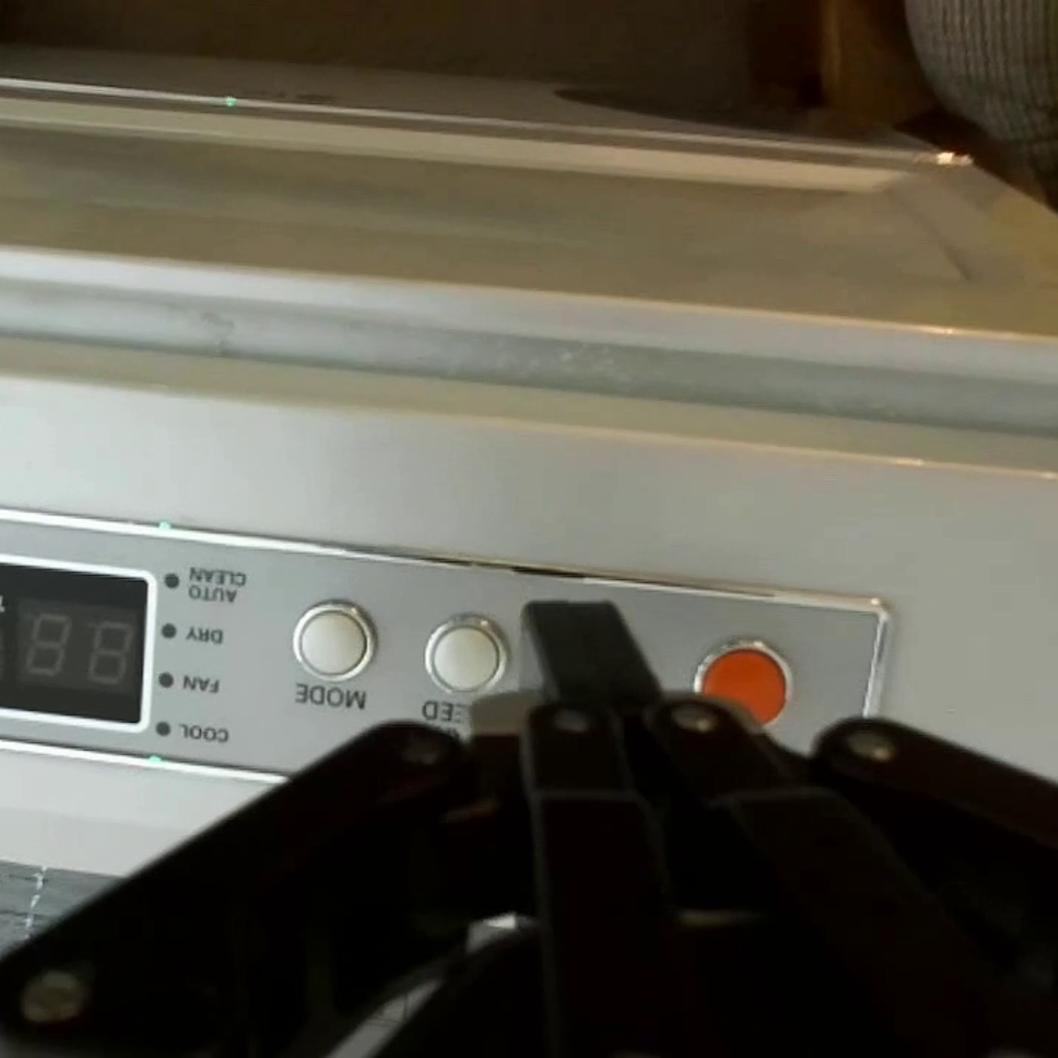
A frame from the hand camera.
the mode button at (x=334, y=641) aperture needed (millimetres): 16
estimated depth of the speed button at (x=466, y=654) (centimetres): 21
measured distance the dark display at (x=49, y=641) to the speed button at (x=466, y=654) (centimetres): 8
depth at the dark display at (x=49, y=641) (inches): 8
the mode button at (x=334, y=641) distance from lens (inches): 8
